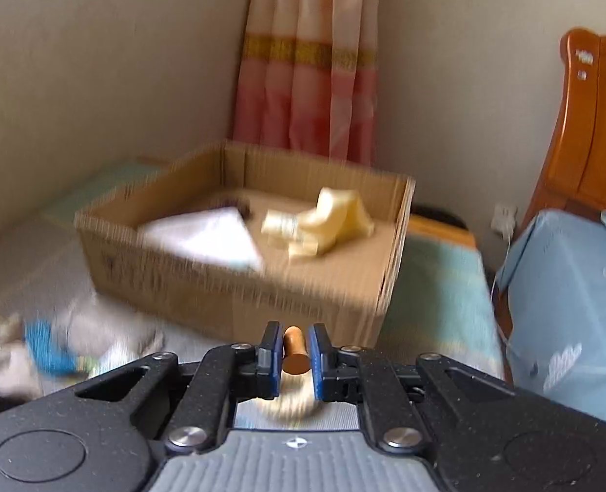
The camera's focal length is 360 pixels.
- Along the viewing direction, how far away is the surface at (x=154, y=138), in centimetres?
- Around 63.2 centimetres.
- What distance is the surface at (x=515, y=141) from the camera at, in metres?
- Close to 1.064 metres.
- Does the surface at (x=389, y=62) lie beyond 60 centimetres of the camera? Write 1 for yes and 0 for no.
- 1
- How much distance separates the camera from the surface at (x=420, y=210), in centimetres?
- The camera is 125.8 centimetres from the surface at (x=420, y=210).
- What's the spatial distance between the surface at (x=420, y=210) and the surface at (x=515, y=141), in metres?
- It's about 0.435 metres.
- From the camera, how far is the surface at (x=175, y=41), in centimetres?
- Depth: 58.6 centimetres.
